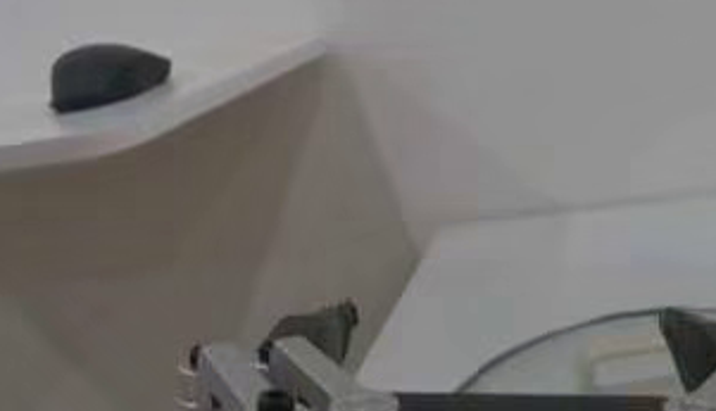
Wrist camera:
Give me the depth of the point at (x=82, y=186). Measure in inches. 35.5 inches.
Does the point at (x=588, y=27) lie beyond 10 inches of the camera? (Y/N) Y.
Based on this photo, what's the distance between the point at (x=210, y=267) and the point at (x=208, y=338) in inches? 3.6 inches.
